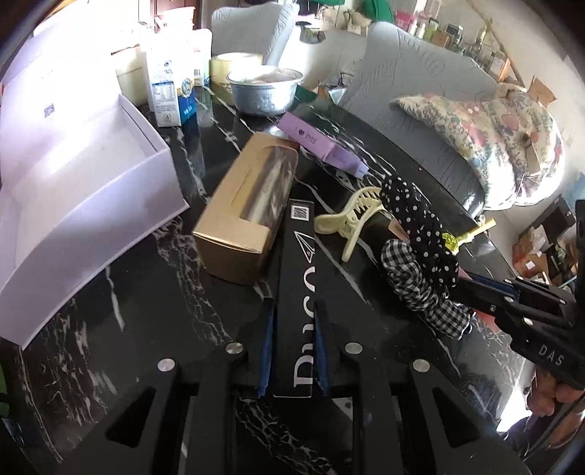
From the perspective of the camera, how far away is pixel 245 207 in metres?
0.115

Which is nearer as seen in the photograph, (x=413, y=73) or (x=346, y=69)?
(x=413, y=73)

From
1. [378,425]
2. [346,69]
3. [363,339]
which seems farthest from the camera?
[346,69]

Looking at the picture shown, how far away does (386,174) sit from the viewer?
0.225 metres

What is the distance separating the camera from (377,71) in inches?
14.31

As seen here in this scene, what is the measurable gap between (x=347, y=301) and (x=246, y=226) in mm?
83

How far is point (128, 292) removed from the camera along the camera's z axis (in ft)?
0.402

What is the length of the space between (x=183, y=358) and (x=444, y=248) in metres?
0.174

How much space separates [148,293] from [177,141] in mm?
177

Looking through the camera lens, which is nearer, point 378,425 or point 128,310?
point 378,425

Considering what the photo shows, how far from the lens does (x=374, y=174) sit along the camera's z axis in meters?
0.221

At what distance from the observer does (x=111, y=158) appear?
185 mm

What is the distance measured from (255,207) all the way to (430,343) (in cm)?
15.4

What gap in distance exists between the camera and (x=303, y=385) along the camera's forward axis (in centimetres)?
9.1

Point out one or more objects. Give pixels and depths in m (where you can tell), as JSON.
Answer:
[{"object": "long black carton", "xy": [298, 277], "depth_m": 0.117}, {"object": "open white box", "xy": [91, 204]}]

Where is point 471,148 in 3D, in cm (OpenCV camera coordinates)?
(28.6, -15.7, 24.3)

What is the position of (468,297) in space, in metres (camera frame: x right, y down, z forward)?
(0.122, 0.034, 0.116)

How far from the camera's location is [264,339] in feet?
0.282
